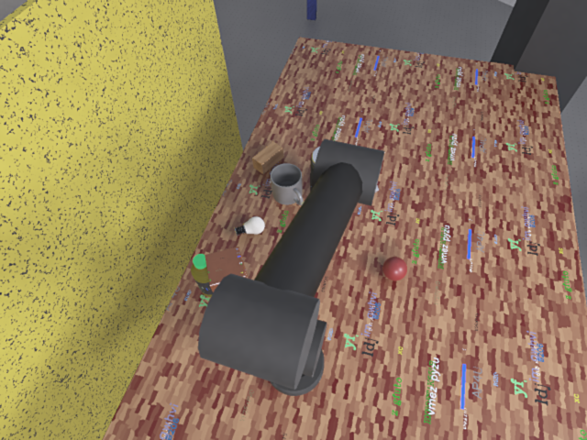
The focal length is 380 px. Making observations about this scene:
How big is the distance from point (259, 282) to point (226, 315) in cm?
5.7

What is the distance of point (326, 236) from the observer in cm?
49.3

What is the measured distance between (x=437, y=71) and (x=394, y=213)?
65.2cm

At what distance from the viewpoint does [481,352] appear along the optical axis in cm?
82.1

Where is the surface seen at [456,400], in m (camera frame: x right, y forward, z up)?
(0.327, 0.771, -0.362)

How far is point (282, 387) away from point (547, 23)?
1319 mm

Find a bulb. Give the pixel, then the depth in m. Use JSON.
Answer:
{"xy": [251, 226], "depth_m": 0.973}

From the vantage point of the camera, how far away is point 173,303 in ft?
2.971

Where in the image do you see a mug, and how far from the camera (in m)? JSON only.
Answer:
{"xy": [287, 179], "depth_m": 1.090}

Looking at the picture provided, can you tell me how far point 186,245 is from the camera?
1.738m

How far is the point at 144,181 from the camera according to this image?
1.312m

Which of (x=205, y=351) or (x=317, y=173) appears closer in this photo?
(x=205, y=351)

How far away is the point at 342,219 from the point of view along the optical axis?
53.4 cm

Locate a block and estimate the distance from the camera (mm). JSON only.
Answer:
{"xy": [268, 158], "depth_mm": 1096}

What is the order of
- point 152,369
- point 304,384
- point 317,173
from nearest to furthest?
point 317,173 < point 304,384 < point 152,369

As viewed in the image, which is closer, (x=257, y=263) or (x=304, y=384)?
(x=304, y=384)

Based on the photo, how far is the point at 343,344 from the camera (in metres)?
0.840

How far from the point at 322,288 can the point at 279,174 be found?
1.122 feet

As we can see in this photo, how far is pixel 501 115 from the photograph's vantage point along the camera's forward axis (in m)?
1.223

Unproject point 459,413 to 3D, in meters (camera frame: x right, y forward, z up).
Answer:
(0.328, 0.758, -0.382)

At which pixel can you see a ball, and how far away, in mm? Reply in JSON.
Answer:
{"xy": [394, 269], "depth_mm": 879}
